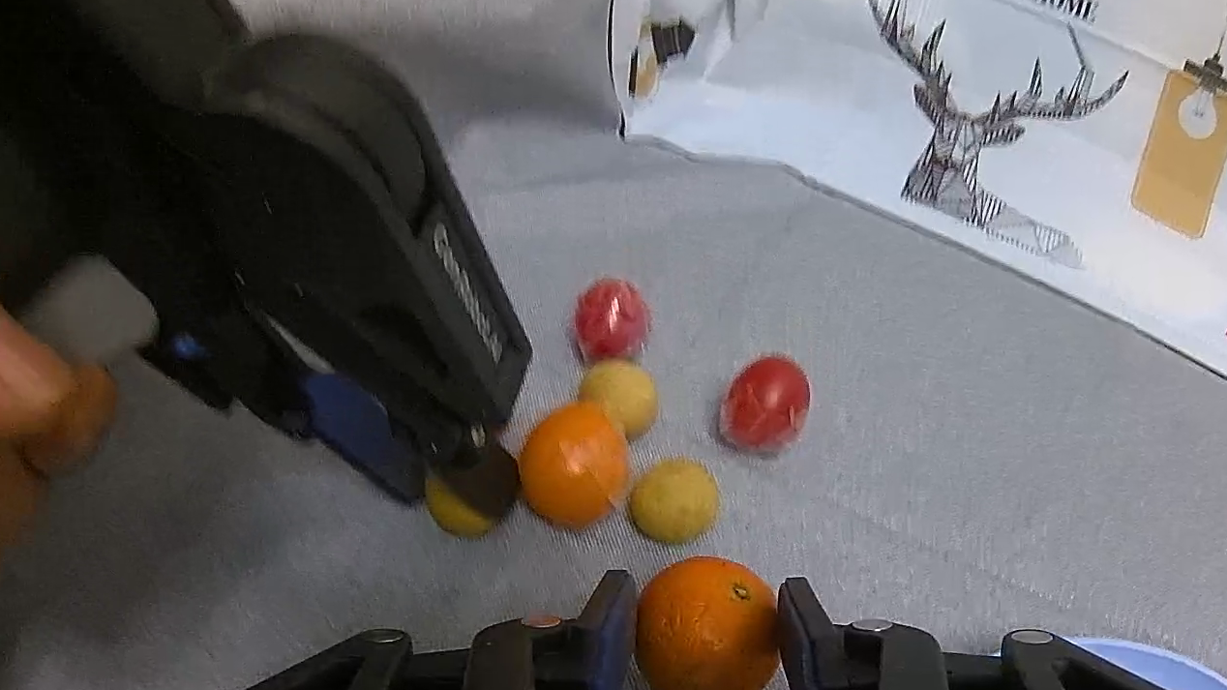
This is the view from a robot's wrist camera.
Prompt: Would nudging the camera rightward bring the grey cloth located at column 1002, row 460 closer to the middle of the view?
Response: yes

Prompt: In a depth map where nearer surfaces are rendered brighter, which of the yellow fruit located at column 674, row 504 or the orange located at column 706, row 630 would appear brighter?
Response: the orange

Prompt: A hand reaching in from which edge of the photo is more likely to knock the blue plate located at column 1152, row 657, left or right?
Response: right

Prompt: Scanning the photo from top to bottom, do you reach the orange located at column 706, row 630 after the yellow fruit located at column 674, row 504?
Response: yes

Prompt: Would pulling the blue plate located at column 1152, row 657 to the right bring it closer to the centre of the photo?
Response: no

